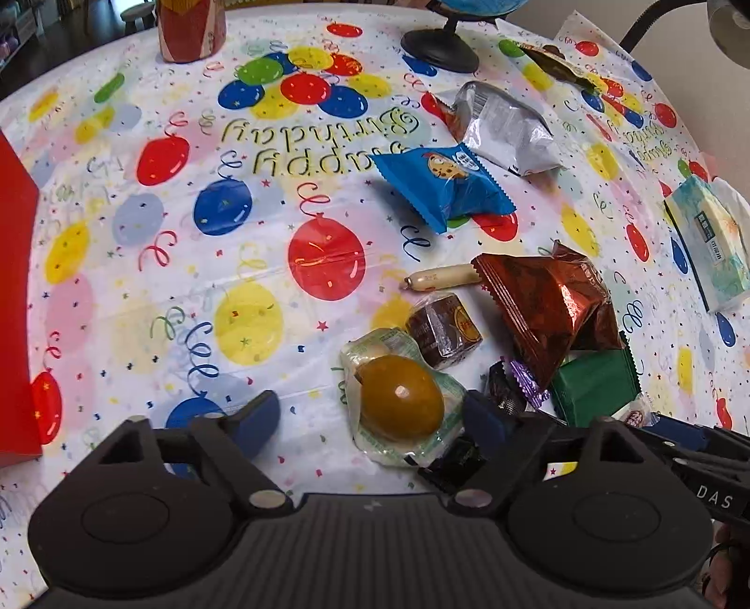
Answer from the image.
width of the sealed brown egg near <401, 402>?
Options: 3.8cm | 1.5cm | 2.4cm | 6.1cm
3.8cm
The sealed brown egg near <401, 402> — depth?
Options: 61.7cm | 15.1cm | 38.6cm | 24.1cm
15.1cm
